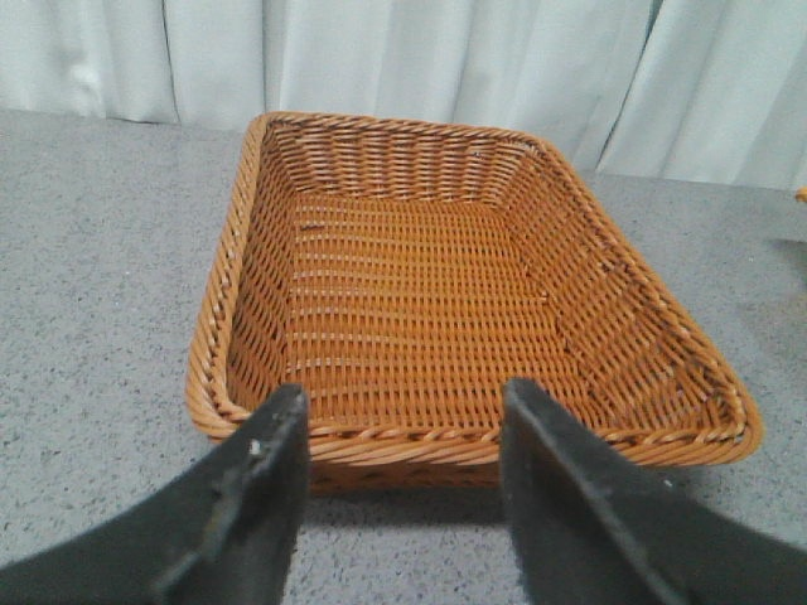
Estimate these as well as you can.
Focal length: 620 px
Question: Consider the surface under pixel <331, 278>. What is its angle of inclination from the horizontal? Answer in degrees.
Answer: 1 deg

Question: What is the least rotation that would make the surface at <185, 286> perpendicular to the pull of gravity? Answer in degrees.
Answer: 0 deg

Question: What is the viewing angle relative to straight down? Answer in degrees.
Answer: 54 deg

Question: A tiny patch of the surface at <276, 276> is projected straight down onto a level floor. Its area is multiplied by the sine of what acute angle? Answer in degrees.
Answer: 29 deg

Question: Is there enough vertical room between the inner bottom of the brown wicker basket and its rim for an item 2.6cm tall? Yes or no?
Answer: Yes

